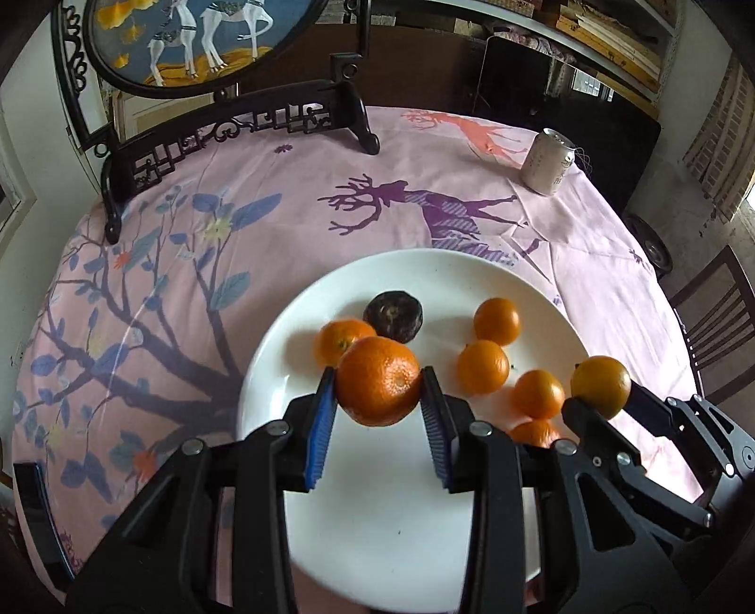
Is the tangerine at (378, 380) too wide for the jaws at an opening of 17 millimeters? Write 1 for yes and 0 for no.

1

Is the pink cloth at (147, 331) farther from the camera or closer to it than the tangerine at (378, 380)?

farther

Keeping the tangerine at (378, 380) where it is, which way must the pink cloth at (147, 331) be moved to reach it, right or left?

right

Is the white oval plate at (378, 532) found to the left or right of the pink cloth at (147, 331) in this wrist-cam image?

right

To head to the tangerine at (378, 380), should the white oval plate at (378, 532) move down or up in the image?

up

